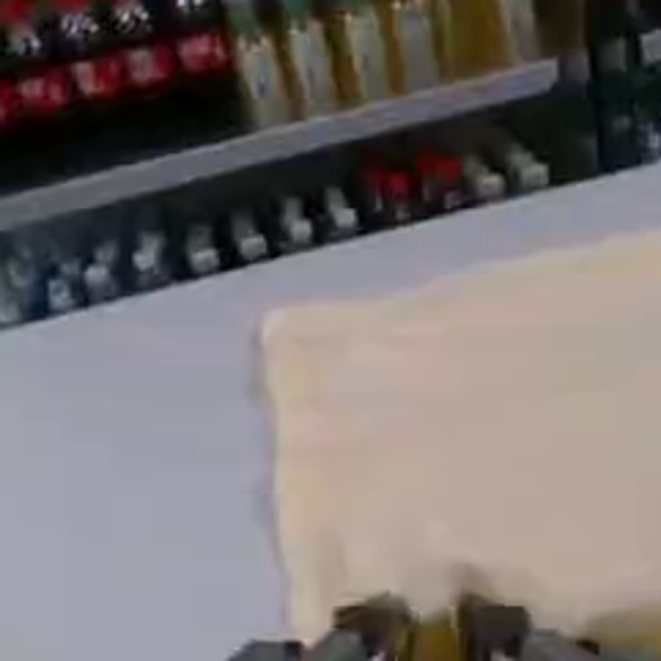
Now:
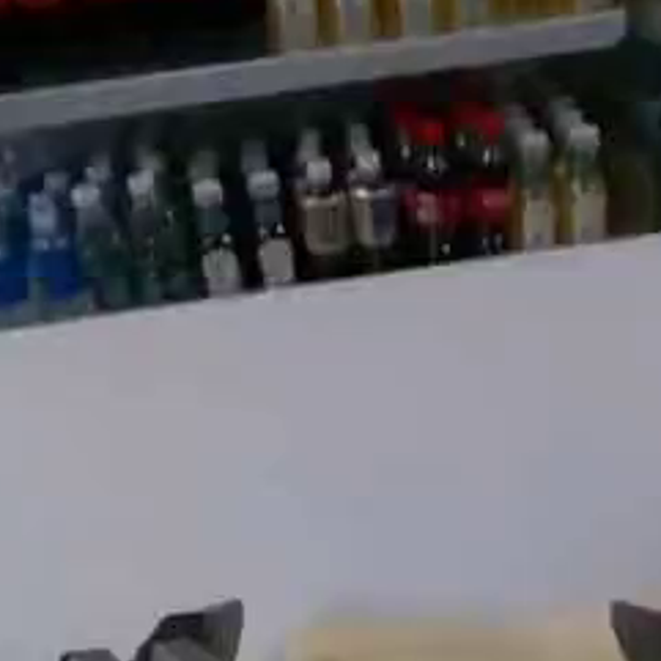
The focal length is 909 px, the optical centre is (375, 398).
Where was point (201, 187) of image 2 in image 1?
[198, 256]
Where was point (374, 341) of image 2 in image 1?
[327, 285]
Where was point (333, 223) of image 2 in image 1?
hidden
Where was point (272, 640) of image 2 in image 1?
[254, 449]
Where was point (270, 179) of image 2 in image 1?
[258, 242]
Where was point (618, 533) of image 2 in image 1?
[499, 361]
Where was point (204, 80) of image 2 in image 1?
[192, 161]
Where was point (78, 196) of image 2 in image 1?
[90, 276]
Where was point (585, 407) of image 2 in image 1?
[483, 299]
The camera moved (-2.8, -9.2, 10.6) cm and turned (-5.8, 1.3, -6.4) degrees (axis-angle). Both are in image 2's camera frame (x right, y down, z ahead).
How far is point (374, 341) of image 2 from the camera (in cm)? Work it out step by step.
Match in image 1: (327, 285)
Lens distortion: small
With the camera's turn undone = (327, 285) rotated by (5.8, -1.3, 6.4) degrees = (324, 184)
Disparity in y = 184 - 341 = -157 px
Pixels from centre = 184 - 398 = -214 px
Depth = (focal length * move down - pixels from centre * move ahead) / disparity = (909 * (-9.2) - (-214) * 10.6) / (-157) = (-8362.8 - (-2268.4)) / (-157) = -6094.4 / (-157) = 38.8 cm
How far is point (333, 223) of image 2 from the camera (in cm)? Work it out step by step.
Match in image 1: hidden, so can't triangulate
Depth: about 119.8 cm
